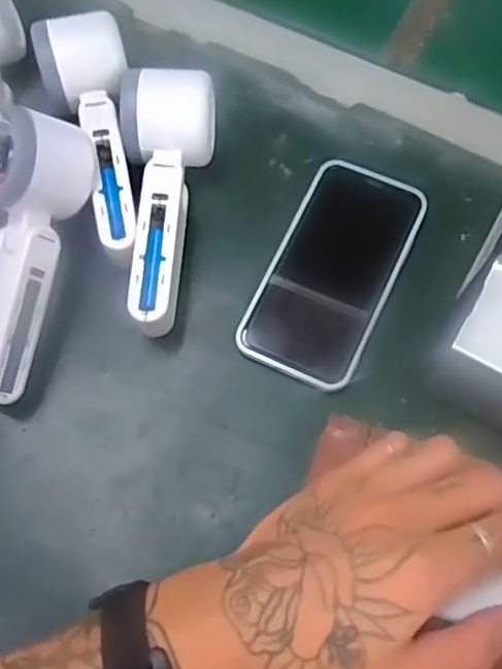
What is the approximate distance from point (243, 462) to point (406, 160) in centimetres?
22.5

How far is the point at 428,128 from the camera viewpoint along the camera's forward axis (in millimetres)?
448

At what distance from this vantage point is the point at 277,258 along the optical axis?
0.417 m

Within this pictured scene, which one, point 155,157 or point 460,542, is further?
point 155,157

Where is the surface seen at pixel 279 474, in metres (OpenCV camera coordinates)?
(0.017, 0.082, 0.386)

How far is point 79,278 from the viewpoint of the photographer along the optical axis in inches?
16.15

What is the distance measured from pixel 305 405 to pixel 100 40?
0.857 feet

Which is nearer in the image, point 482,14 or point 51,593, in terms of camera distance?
point 51,593

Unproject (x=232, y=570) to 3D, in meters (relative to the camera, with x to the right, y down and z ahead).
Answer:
(-0.008, 0.107, 0.300)

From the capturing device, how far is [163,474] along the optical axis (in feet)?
1.262

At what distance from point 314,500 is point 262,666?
7.5 cm

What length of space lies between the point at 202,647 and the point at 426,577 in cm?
9.8

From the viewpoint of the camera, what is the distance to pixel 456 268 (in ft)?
1.384

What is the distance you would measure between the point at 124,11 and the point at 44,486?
0.333m

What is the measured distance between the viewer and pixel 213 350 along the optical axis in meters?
0.405

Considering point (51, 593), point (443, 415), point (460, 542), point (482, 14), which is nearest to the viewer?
point (460, 542)

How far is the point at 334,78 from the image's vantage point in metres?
0.457

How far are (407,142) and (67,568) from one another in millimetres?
339

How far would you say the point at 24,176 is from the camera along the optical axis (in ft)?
1.196

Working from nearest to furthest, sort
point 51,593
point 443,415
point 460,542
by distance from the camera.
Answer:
point 460,542
point 51,593
point 443,415

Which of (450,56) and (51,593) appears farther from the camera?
(450,56)

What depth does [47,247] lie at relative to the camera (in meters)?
0.383

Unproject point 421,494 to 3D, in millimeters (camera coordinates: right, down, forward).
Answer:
(77, 72, 298)
